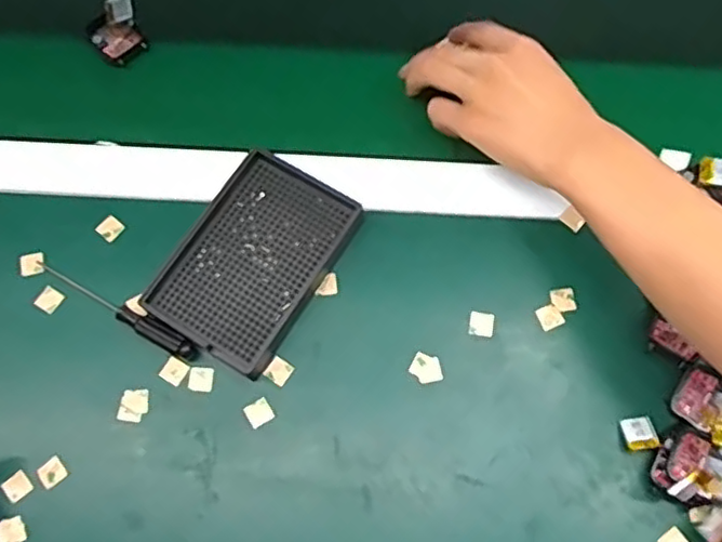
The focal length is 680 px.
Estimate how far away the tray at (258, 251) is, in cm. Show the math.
Opposite edges: (298, 169), (174, 355)
Real size parallel to the image plane ~ 15.2 cm
Size in pixels = sqrt((298 - 174)**2 + (355 - 169)**2) = 224 px
Distance from the camera = focal length * real size / size in pixels = 680 * 15.2 / 224 = 46.1 cm
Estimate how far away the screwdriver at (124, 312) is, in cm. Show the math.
Opposite edges: (41, 262), (197, 358)
Real size parallel to the image plane ~ 12.3 cm
Size in pixels = sqrt((197 - 41)**2 + (358 - 262)**2) = 183 px
Distance from the camera = focal length * real size / size in pixels = 680 * 12.3 / 183 = 45.7 cm
